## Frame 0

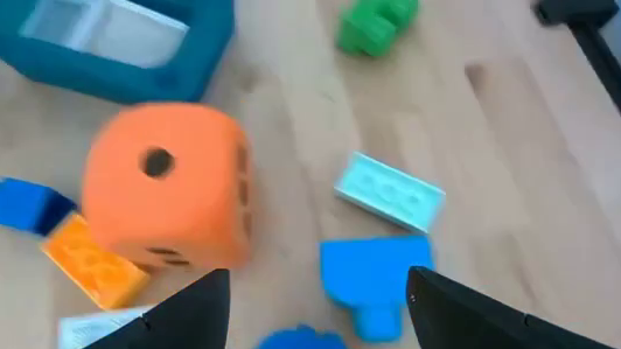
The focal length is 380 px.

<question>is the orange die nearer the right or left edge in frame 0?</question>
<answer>left</answer>
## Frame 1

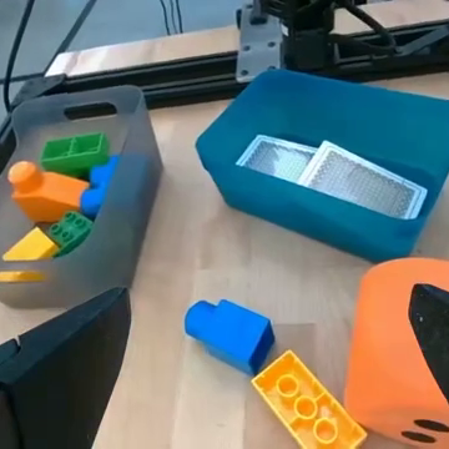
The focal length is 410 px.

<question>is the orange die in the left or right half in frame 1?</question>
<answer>right</answer>
